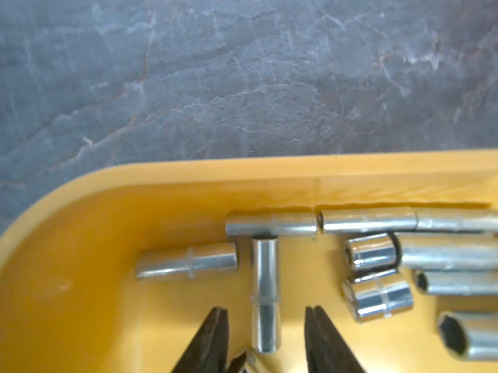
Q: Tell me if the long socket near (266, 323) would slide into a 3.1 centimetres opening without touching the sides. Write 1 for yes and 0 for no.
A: 1
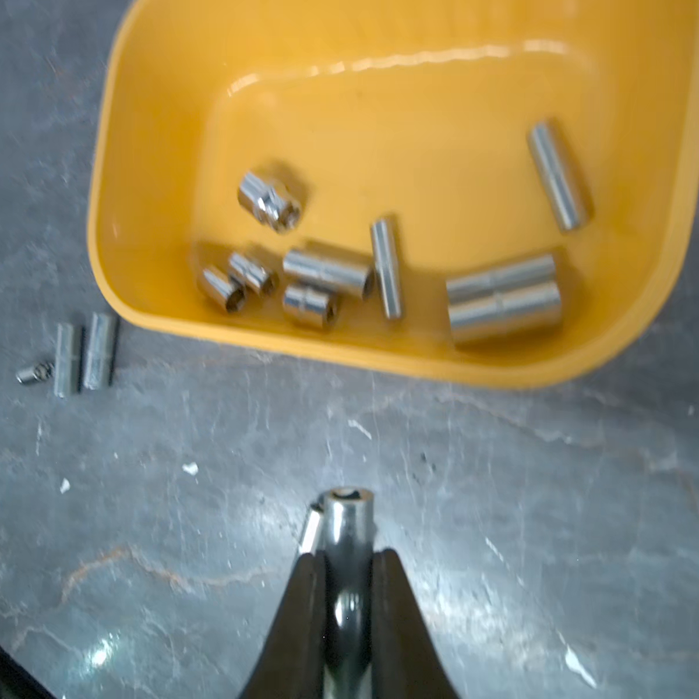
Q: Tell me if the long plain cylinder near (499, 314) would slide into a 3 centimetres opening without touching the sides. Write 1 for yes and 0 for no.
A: 1
